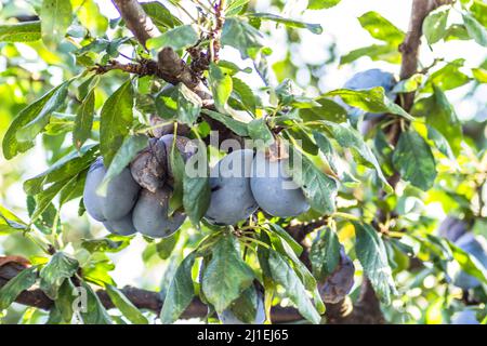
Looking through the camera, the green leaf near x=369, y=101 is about 75.0 cm away.
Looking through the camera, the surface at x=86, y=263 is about 87.8 cm away.
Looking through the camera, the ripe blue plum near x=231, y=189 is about 68.1 cm away.
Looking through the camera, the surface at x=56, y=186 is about 74.1 cm away.
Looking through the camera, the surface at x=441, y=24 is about 83.5 cm away.
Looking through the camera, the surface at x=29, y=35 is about 74.1 cm away.
